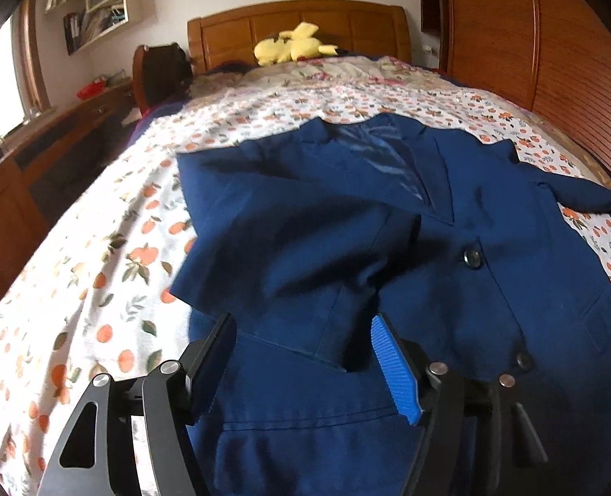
Input: From the camera's point of view, which is nearer: the orange-print sheet at <113, 240> or the surface at <322, 240>?
Output: surface at <322, 240>
Input: Tell me the distance from the viewpoint to the surface at <143, 185>. Measure in inches.
Output: 12.6
Input: Find the distance between the navy blue suit jacket at <450, 233> and the camera. Measure in inches.
Output: 8.4
Input: Next: the surface at <188, 389> or the surface at <262, 448>, which is closer to the camera?
Output: surface at <188, 389>
